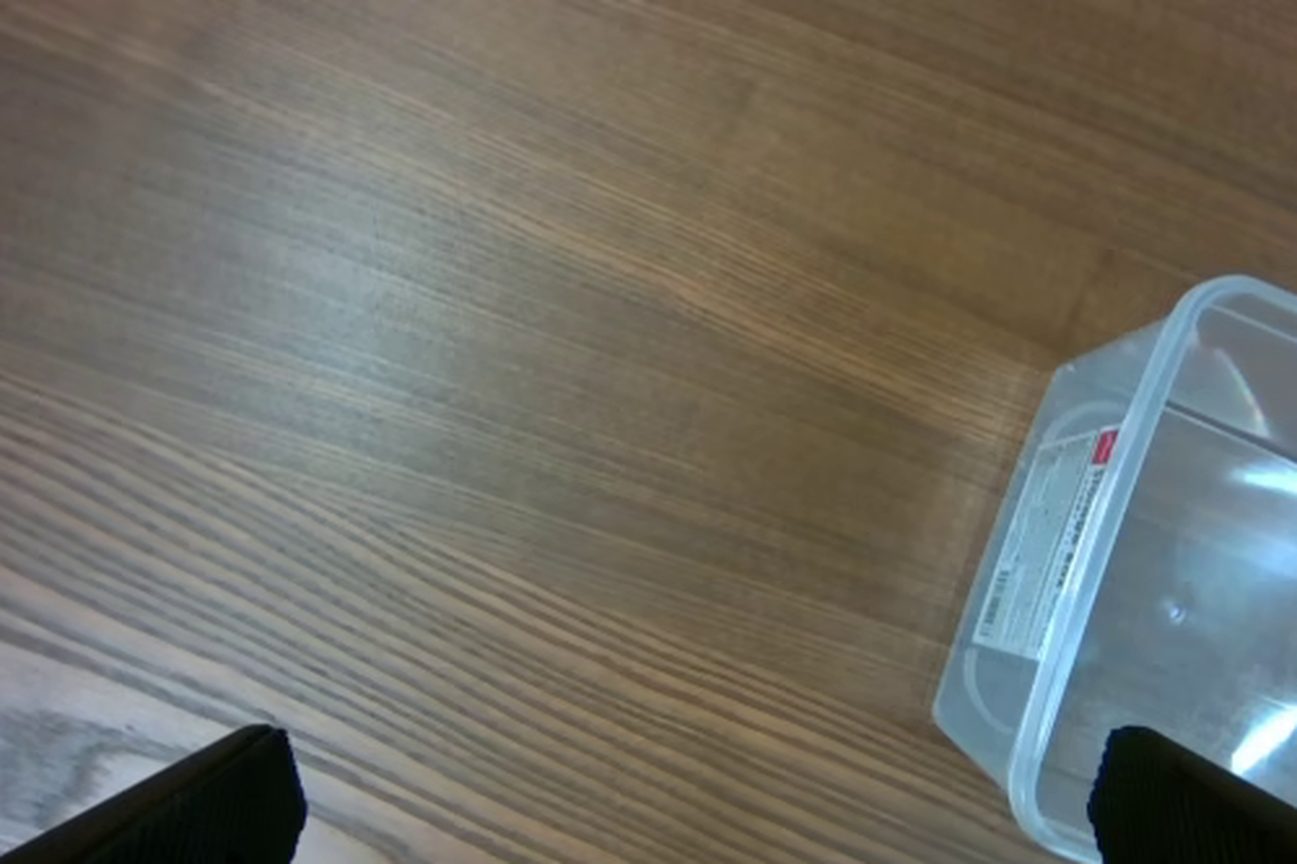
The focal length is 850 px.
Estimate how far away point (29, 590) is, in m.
0.308
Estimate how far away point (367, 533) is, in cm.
32.1
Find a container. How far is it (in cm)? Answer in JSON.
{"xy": [1254, 585], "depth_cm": 35.7}
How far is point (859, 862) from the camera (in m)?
0.335
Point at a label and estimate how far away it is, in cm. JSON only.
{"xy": [1070, 465], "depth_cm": 27.9}
